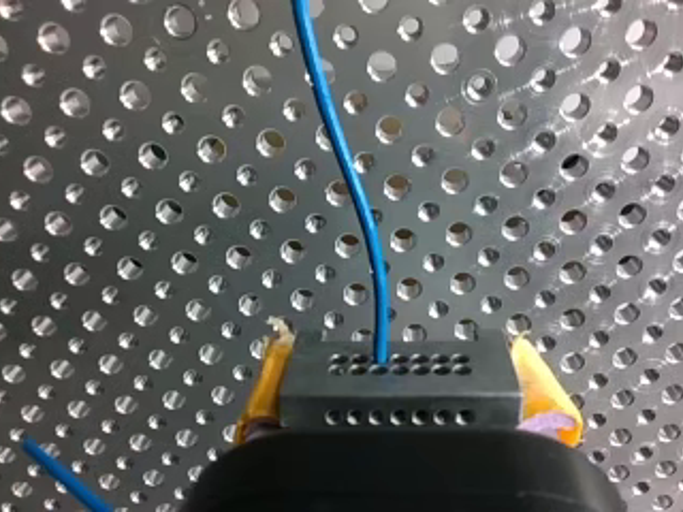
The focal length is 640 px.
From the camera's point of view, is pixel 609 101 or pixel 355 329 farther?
pixel 355 329

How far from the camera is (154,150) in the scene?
0.747 ft

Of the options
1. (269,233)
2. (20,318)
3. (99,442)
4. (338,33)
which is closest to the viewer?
(338,33)

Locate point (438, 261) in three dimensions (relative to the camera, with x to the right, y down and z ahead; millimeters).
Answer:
(36, 2, 237)

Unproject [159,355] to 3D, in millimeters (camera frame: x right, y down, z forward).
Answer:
(-73, 40, 263)

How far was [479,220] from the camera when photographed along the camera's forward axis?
0.225 m

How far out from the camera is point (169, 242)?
237 mm

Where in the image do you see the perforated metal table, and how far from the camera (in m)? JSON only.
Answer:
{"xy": [681, 214], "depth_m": 0.221}

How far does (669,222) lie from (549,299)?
0.050m

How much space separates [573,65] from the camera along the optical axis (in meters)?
0.201

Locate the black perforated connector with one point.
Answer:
(398, 370)

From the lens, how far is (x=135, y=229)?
0.773 feet

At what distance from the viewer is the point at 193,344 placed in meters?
0.255

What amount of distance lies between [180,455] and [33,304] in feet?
0.285

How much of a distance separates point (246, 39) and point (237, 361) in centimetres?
12.2

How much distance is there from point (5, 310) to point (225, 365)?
0.278 ft

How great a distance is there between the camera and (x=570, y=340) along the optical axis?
24.4 centimetres

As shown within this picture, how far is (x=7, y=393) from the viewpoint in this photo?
0.272 meters

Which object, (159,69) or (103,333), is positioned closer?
(159,69)
